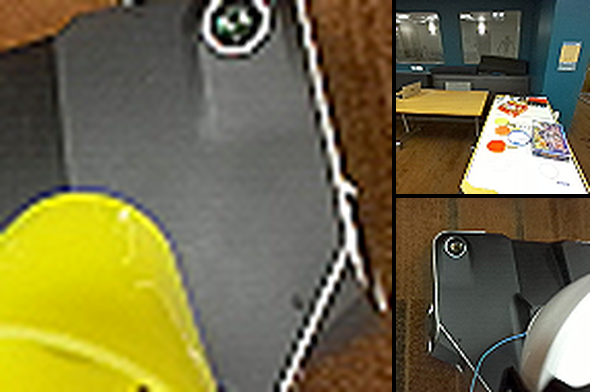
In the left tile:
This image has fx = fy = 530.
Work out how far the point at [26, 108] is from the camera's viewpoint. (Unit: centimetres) 51.3cm
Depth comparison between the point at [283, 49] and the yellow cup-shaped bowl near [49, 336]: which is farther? the point at [283, 49]
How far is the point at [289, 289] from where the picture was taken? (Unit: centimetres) 41.2cm
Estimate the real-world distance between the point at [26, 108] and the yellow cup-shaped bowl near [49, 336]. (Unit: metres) 0.462m
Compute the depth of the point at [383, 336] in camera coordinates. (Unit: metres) 0.684m
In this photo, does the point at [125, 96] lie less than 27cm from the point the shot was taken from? no
